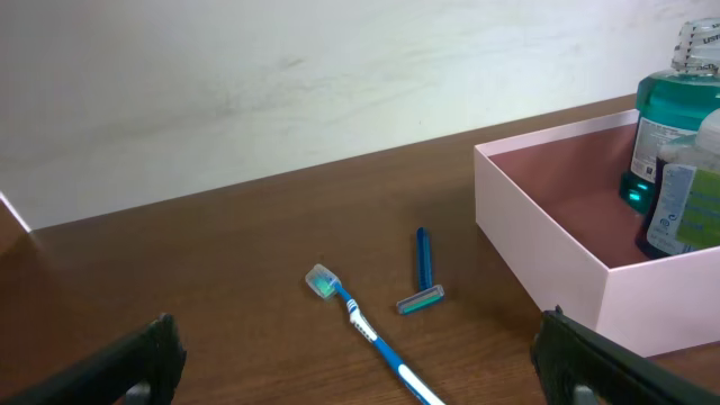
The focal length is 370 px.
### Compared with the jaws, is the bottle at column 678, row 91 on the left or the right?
right

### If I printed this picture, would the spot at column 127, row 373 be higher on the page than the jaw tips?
no

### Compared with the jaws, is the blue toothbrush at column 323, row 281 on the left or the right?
left

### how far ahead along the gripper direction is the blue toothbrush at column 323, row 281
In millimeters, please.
214

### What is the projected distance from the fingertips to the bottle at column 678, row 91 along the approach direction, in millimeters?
232

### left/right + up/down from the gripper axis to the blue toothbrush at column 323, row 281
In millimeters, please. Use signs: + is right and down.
-36, 152

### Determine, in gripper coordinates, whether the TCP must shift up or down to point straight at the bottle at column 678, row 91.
up

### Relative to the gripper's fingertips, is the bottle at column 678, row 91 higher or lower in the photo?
higher

